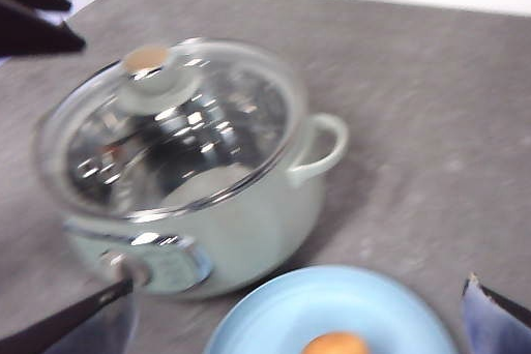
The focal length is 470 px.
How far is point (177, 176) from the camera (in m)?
0.520
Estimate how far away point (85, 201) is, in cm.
37.8
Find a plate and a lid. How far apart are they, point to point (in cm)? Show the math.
Plate: pixel (253, 352), depth ≈ 39.6 cm
Lid: pixel (174, 127), depth ≈ 50.0 cm
Gap across the image ≈ 22.8 cm
Depth gap = 50.0 - 39.6 = 10.4 cm
Distance = √(gap across the image² + depth gap²) = √(22.8² + 10.4²) = 25.1 cm
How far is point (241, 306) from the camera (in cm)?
40.5
